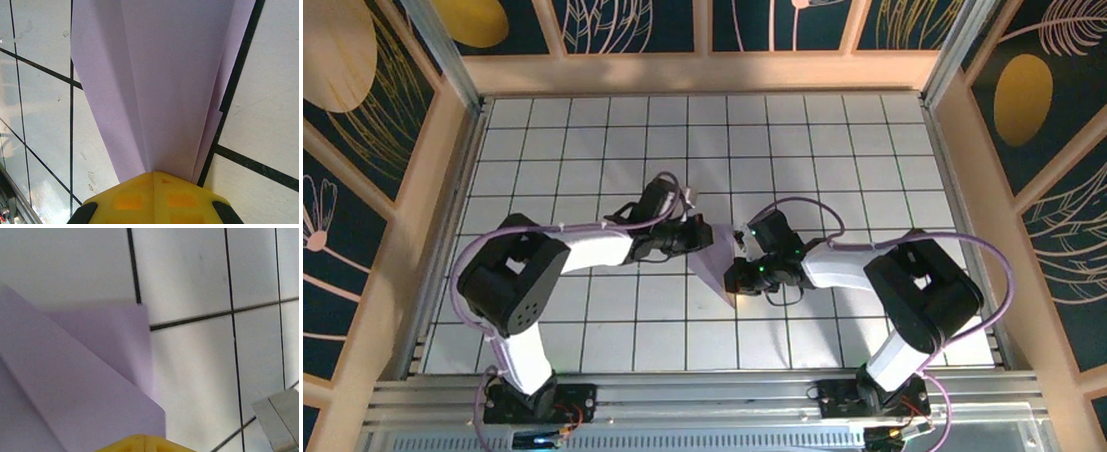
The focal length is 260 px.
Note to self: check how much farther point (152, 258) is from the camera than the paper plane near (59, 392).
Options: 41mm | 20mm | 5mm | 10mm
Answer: 41mm
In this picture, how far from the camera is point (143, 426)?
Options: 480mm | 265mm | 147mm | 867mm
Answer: 147mm
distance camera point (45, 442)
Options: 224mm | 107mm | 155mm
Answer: 107mm
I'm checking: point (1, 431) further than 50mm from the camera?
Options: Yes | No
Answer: Yes
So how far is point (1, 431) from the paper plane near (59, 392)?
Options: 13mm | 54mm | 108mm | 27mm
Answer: 27mm
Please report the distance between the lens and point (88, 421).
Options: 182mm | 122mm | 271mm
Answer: 122mm
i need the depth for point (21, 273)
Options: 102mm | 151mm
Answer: 102mm
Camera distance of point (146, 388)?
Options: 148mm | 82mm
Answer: 148mm
